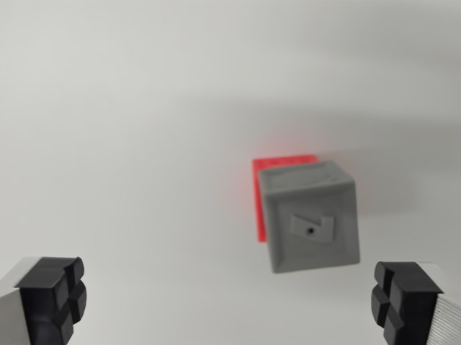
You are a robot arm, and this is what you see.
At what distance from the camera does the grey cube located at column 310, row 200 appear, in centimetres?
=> 21.9 cm
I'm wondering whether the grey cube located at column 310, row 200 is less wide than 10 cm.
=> Yes
